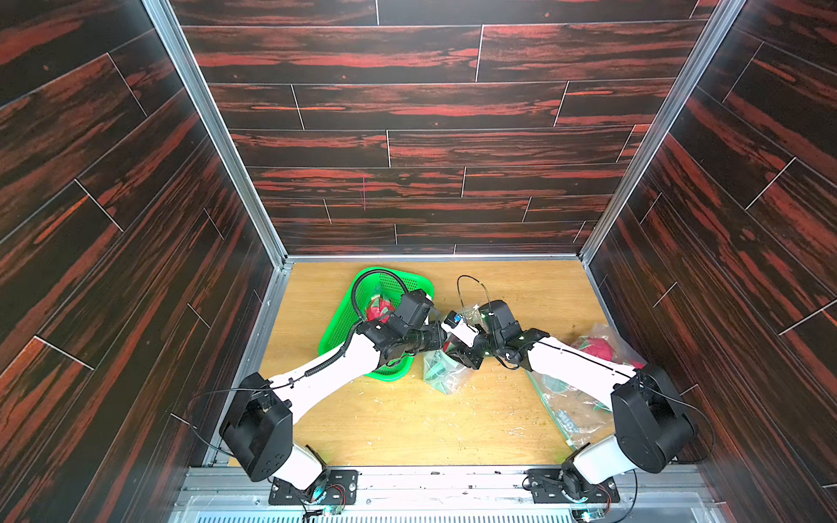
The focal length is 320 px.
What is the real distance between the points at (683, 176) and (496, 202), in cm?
48.0
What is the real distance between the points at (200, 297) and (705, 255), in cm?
122.8
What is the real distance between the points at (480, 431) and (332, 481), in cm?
38.3
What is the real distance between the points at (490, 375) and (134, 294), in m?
0.862
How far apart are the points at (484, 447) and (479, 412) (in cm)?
8.7
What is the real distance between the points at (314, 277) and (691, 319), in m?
1.136
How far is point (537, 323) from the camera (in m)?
1.044
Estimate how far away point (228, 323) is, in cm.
94.3
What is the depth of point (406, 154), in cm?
92.4
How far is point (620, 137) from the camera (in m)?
0.895
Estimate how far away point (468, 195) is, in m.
1.030
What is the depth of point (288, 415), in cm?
42.1
